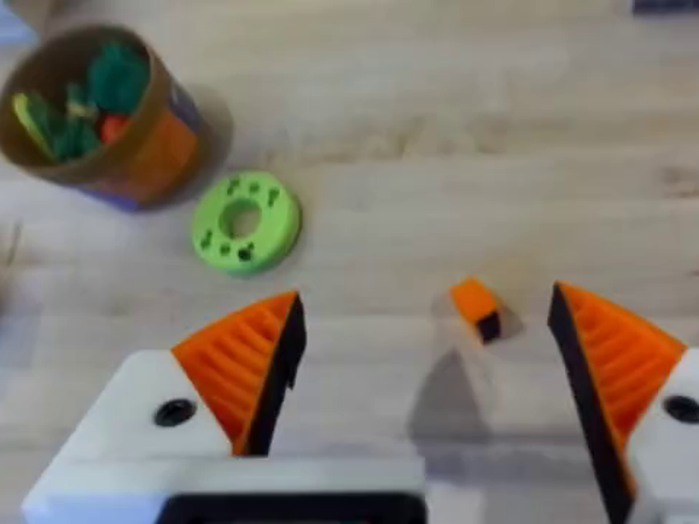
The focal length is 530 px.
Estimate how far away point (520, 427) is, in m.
0.372
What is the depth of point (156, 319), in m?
0.439
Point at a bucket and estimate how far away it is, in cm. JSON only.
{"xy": [140, 166], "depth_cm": 42.3}
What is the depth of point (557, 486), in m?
0.358
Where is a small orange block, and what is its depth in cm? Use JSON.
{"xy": [474, 297], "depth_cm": 32.8}
